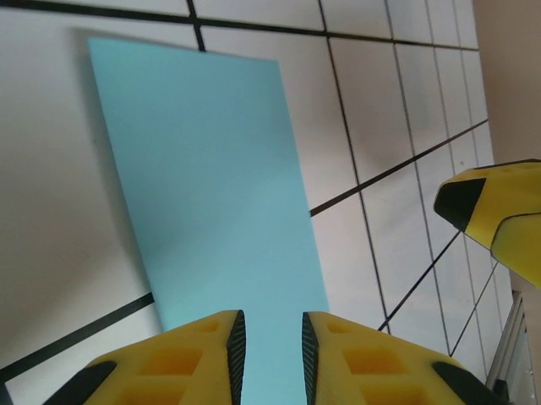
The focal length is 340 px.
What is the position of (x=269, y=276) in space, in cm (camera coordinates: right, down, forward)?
(0.0, 3.5, 16.2)

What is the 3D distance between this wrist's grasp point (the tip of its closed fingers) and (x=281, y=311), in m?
0.076

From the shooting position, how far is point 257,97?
0.163m

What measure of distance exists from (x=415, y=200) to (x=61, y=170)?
0.872 feet

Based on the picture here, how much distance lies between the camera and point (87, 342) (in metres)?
0.105

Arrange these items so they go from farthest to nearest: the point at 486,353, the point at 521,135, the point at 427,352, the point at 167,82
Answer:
1. the point at 521,135
2. the point at 486,353
3. the point at 167,82
4. the point at 427,352

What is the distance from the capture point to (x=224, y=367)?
0.065 m

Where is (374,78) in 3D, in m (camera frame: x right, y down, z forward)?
(0.078, -0.094, 0.248)

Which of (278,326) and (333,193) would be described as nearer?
(278,326)

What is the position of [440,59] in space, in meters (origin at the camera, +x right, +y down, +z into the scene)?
(0.185, -0.156, 0.356)

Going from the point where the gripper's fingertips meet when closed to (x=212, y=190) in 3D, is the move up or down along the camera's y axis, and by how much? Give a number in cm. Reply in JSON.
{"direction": "up", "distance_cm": 4.0}

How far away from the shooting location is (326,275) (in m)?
0.194

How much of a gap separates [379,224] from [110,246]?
18.5cm

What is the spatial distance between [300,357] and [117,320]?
0.332ft

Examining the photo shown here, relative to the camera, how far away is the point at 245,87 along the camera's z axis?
0.518 feet

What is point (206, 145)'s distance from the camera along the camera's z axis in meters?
0.141

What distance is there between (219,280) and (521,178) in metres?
0.151

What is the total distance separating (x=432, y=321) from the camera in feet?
0.988

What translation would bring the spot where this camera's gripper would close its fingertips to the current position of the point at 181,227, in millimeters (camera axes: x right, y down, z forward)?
(-36, -25, 37)

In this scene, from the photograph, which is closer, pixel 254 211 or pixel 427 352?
pixel 427 352

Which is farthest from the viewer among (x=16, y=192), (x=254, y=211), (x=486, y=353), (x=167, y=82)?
(x=486, y=353)

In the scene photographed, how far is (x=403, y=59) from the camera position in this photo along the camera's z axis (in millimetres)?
288

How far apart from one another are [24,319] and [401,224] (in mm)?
246

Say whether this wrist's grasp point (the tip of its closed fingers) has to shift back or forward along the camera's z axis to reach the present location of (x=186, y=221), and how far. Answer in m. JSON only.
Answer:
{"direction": "forward", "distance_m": 0.038}

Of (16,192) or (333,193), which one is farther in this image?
(333,193)

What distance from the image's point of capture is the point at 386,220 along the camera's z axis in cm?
24.9
